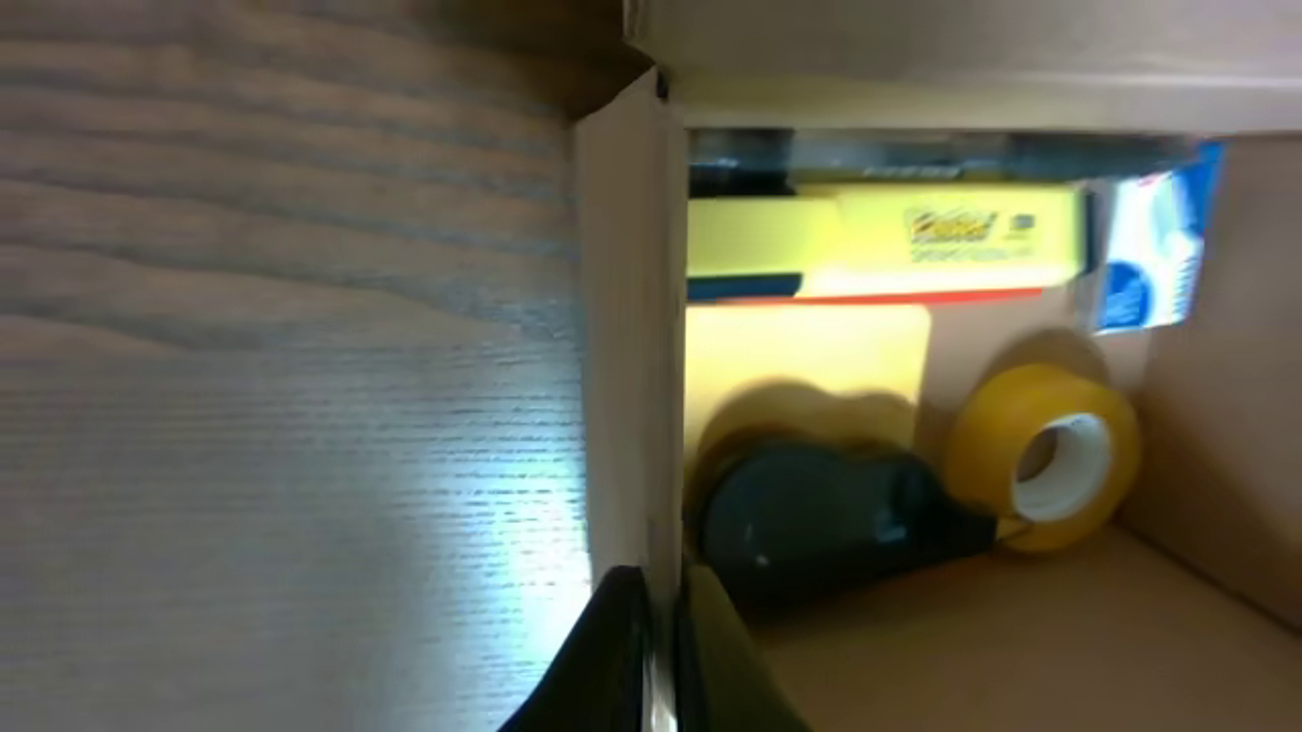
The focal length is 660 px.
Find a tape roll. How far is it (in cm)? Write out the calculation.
Position in the image: (1038, 399)
Opposite edges: (954, 426), (1124, 494)
Size in pixels = sqrt((1124 - 954)^2 + (494 - 426)^2) = 183 px
True size ≈ 5.9 cm
Depth = focal length * true size / size in pixels = 660 * 5.9 / 183 = 21.3 cm
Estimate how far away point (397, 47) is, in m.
0.151
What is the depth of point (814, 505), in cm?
18.4
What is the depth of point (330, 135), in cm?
15.4
